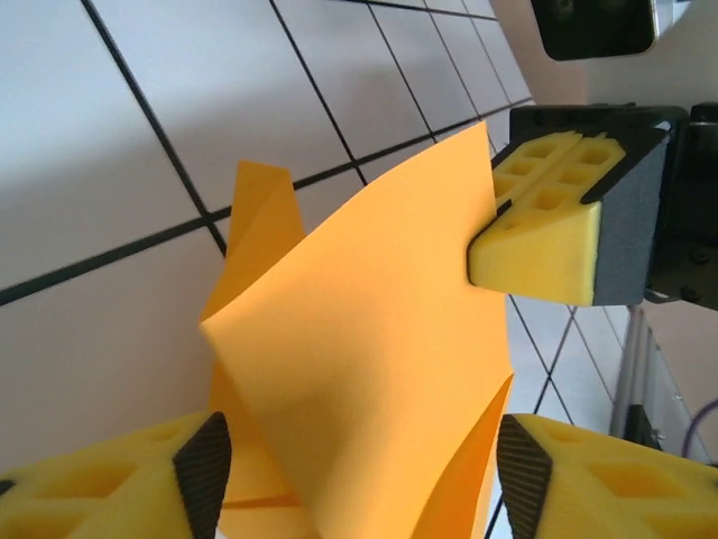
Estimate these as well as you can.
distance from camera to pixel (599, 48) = 15.3cm.
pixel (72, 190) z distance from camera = 13.3cm.
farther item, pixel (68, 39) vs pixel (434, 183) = Pixel (68, 39).
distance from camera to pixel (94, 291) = 12.9cm.
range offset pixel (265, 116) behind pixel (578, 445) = 12.6cm.
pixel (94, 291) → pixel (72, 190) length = 3.2cm.
